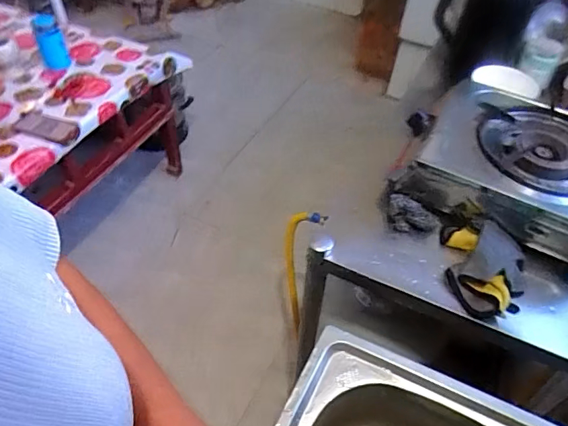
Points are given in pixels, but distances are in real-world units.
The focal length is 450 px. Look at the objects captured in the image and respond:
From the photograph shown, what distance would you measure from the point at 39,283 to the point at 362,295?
2.318ft

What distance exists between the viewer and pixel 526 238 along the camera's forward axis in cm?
70.5

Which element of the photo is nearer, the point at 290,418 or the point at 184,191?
the point at 290,418

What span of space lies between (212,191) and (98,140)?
0.53 m

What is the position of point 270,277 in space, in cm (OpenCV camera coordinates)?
(-4.4, 21.8, 152.9)

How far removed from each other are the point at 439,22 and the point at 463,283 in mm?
676

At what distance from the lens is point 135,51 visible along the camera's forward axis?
5.214 feet

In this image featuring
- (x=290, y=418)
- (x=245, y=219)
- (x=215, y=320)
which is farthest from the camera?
(x=245, y=219)

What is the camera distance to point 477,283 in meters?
0.65

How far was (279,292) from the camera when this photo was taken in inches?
57.55

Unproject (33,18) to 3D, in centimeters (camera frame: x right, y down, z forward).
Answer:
(-83.3, -64.9, 155.8)

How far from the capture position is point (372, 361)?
601 millimetres

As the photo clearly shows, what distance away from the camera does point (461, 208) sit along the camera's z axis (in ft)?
2.49

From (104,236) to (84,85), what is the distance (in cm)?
56.8

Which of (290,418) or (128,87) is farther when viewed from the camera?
(128,87)

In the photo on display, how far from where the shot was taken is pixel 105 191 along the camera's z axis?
1.82m

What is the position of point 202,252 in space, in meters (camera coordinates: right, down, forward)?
(-0.301, 0.149, 1.704)

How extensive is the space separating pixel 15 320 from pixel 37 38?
1.62 meters

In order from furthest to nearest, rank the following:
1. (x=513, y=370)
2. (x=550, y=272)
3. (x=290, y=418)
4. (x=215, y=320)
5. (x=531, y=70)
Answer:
(x=215, y=320) > (x=513, y=370) > (x=531, y=70) > (x=550, y=272) > (x=290, y=418)

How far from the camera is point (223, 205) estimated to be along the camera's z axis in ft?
6.08

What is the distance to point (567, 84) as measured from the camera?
98.5 centimetres

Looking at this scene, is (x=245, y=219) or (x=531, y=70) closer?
(x=531, y=70)

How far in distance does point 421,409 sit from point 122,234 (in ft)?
4.74
